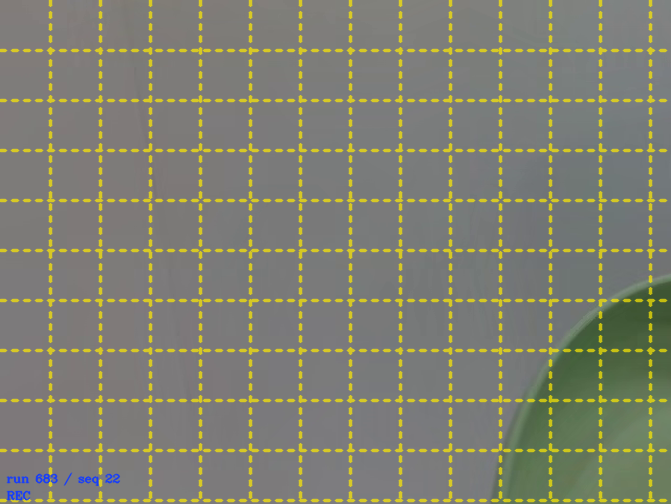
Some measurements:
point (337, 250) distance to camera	19.1 inches.
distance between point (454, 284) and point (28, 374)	12.9 inches.
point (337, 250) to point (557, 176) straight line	6.8 inches.
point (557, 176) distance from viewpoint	18.8 inches.
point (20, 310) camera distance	19.3 inches.
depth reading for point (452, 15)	19.4 inches.
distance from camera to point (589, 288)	18.5 inches.
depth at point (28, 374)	19.1 inches.
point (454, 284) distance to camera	18.7 inches.
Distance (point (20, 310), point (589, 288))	16.8 inches.
